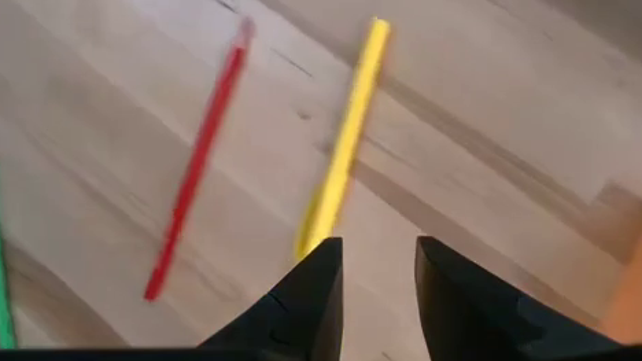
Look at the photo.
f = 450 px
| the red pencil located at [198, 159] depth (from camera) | 10.1 in |
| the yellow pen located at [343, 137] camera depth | 8.8 in |
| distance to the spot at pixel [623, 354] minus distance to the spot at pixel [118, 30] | -8.9 in |
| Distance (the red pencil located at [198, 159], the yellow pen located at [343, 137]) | 3.5 in |
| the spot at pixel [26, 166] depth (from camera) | 11.8 in |
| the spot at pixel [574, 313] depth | 7.8 in |
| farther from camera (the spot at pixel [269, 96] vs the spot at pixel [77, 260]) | the spot at pixel [77, 260] |
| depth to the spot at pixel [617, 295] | 7.6 in |
